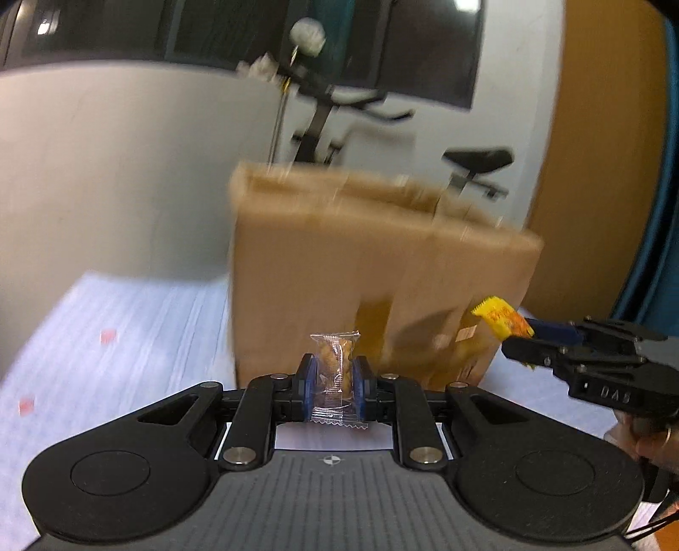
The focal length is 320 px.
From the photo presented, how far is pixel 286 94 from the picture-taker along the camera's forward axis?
1374mm

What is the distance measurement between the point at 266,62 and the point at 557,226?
1.414 metres

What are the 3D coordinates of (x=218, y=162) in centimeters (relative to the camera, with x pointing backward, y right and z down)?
(-121.4, -49.3, -52.4)

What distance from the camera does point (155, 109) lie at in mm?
844

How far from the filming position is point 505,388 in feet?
1.262

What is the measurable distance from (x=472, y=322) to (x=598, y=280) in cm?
55.0

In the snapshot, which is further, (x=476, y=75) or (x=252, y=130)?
(x=252, y=130)

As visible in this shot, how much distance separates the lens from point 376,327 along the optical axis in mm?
260

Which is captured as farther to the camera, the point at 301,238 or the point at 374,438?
the point at 374,438

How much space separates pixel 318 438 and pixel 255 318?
0.147 m

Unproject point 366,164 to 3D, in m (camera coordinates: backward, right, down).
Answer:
(-1.340, 0.139, -0.542)

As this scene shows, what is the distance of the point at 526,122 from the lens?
95.5 centimetres

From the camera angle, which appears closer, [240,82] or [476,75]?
[476,75]

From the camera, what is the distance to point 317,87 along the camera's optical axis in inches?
42.20

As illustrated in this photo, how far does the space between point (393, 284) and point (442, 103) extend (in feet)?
4.195

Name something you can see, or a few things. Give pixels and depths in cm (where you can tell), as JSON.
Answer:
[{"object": "tall cardboard box", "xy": [361, 276], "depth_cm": 23.2}, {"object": "table", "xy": [127, 331], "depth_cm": 36.7}, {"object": "wooden door", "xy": [594, 169], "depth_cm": 49.2}, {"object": "yellow packet", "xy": [501, 319]}]

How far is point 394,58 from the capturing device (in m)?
1.203

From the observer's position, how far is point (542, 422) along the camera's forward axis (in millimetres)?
63
